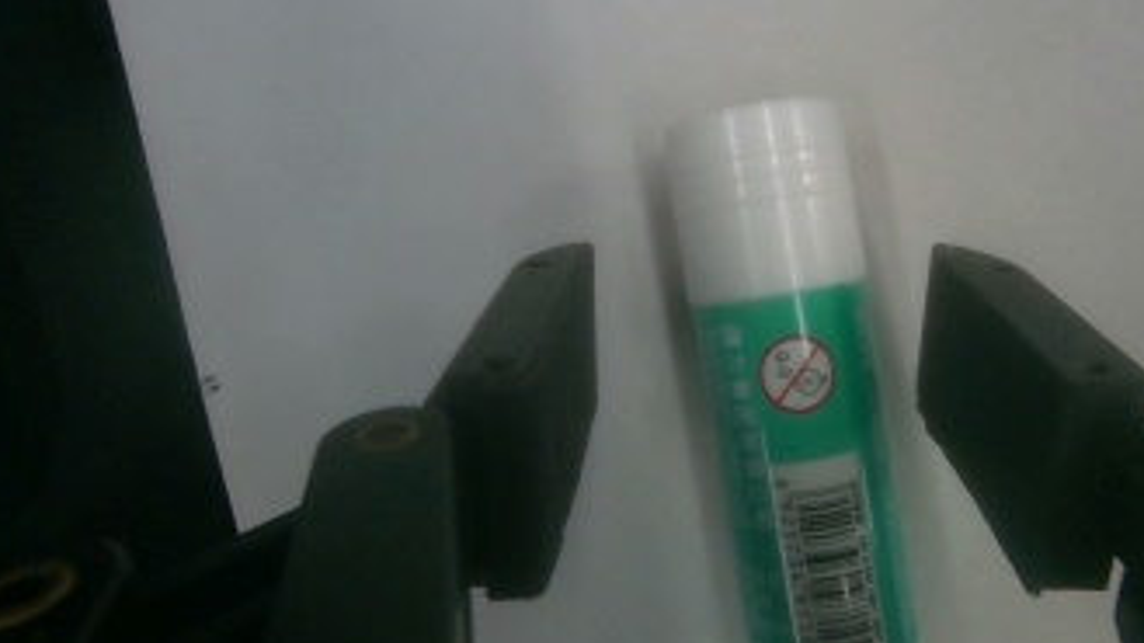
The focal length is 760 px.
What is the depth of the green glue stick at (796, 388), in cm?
10.3
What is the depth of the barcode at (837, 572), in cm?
9.5
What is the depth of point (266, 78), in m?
0.125
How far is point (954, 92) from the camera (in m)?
0.125
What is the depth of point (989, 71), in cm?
12.5
